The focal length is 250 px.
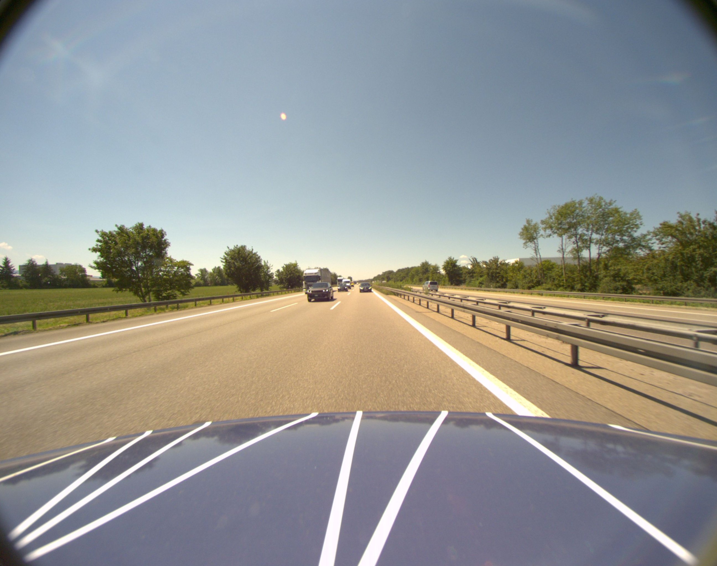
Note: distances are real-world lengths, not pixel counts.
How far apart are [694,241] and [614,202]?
34.6 ft

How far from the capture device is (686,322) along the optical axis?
10.7 metres

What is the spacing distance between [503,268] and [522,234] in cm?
998

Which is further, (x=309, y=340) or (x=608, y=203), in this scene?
(x=608, y=203)

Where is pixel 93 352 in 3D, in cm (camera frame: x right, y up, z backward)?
(-725, -182, -685)

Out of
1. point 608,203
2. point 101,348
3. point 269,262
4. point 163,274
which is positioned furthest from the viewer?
point 269,262

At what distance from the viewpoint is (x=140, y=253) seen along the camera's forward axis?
20447 mm

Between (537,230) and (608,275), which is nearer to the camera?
(608,275)

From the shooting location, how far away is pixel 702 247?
19440mm

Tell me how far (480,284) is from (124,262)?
182ft

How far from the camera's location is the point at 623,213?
26586mm

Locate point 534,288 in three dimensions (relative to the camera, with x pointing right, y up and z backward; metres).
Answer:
(26.02, -0.36, -37.65)

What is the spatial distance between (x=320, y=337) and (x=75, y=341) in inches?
333

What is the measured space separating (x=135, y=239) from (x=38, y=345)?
16.1 metres

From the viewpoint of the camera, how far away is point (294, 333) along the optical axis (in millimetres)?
8481

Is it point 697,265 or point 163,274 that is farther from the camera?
point 163,274

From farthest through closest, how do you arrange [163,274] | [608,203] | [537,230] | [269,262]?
[269,262] → [537,230] → [608,203] → [163,274]

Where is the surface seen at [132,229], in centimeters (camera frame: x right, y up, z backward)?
(-1880, 462, -2078)

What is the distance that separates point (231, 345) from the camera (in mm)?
7099

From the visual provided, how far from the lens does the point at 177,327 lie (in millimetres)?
10735

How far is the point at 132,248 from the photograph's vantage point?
2044cm

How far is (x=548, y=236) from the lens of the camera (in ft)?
109

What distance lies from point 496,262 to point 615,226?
69.0 feet
